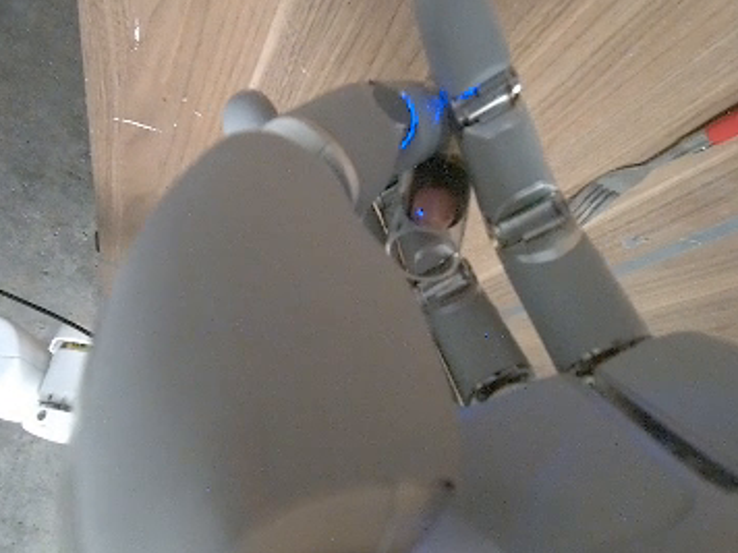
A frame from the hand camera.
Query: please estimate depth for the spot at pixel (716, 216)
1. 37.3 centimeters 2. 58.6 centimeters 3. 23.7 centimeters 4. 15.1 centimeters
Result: 1
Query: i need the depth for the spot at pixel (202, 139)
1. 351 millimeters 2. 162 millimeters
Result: 1
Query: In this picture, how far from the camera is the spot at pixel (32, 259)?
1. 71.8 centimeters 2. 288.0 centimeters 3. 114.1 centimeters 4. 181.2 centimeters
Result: 1
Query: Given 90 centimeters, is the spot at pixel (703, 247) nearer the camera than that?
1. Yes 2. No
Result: 1
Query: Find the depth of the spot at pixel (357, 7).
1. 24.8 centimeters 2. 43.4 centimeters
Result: 1
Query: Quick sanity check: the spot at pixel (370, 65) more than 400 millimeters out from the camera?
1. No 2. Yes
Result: 1
